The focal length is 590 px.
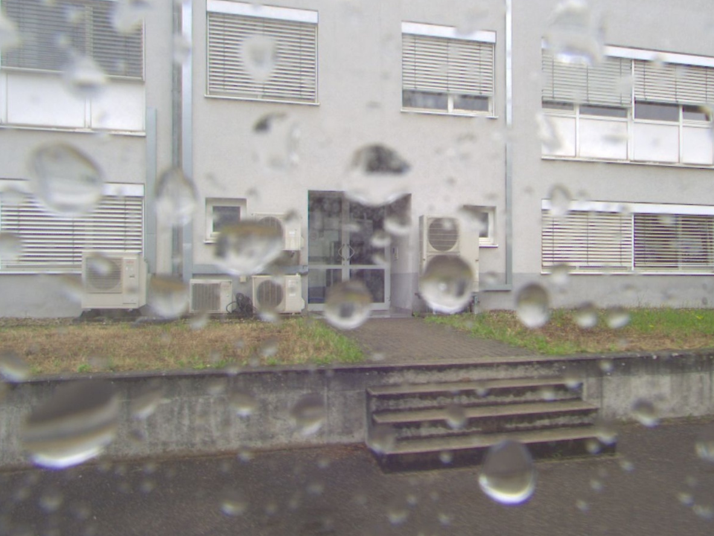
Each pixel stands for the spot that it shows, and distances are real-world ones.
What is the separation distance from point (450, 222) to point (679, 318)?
420 cm

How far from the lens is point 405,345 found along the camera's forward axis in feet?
21.8

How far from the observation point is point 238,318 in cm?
978

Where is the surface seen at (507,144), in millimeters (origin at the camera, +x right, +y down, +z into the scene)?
(2942, -2304, 11342)

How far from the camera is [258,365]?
543 centimetres

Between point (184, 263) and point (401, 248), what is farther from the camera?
point (401, 248)

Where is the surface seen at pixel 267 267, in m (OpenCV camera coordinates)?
(-1.54, -0.01, 10.39)

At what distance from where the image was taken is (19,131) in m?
9.79

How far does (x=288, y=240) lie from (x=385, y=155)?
2402 mm

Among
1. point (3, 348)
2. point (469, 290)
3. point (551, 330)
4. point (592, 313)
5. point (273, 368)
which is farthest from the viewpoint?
point (469, 290)

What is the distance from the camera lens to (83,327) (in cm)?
876

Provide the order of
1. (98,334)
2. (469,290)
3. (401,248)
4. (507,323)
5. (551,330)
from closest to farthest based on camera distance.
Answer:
(98,334) < (551,330) < (507,323) < (469,290) < (401,248)

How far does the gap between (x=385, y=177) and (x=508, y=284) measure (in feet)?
10.1

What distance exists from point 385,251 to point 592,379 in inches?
309

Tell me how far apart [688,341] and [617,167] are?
5.84 m

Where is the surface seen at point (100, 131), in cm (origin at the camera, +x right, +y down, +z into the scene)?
(-422, -217, 1016)

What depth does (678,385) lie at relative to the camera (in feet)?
19.0

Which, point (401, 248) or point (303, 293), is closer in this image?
point (303, 293)

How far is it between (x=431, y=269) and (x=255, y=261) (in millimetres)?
3079

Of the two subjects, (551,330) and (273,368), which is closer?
(273,368)

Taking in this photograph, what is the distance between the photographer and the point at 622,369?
567cm

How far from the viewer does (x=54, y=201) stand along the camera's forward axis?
9917 mm

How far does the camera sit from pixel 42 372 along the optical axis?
16.6 ft
